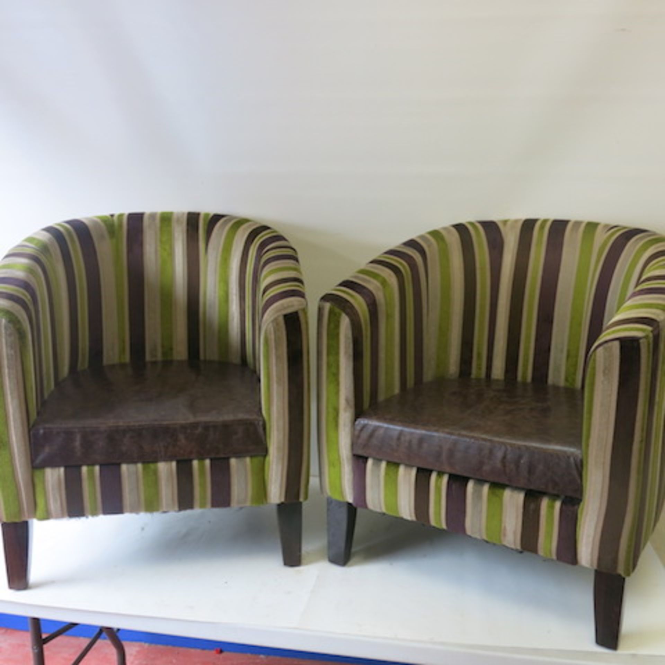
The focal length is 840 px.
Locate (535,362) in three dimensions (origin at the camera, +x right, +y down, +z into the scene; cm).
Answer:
(51, 7, 210)

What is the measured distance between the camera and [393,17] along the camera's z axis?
212 cm

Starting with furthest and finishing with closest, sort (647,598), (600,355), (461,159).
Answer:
(461,159) → (647,598) → (600,355)

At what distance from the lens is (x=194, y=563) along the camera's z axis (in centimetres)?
199

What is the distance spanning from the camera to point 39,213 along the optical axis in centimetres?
246

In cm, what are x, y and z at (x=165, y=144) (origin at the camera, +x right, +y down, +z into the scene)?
(-47, -53, 235)

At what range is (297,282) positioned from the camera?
1.89 metres

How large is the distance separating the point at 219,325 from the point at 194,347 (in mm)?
97

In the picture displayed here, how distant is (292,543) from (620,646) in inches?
28.8

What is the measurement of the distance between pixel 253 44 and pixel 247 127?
0.21m

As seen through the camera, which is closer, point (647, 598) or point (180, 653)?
point (647, 598)

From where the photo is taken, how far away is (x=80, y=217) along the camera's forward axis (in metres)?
2.46

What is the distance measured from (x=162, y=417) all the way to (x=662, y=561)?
51.2 inches

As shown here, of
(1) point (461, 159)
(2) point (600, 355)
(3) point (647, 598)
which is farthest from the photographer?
(1) point (461, 159)

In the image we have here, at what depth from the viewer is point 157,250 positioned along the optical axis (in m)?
2.27

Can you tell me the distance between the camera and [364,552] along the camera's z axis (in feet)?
6.66

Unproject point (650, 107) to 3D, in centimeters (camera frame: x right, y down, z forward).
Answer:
(78, -55, 205)

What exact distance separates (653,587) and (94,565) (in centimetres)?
128

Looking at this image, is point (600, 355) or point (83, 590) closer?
point (600, 355)

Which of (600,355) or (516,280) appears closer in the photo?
(600,355)

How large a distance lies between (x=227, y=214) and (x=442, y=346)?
0.73 m

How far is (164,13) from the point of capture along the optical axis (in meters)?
2.22

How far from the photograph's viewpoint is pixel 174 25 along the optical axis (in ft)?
7.30
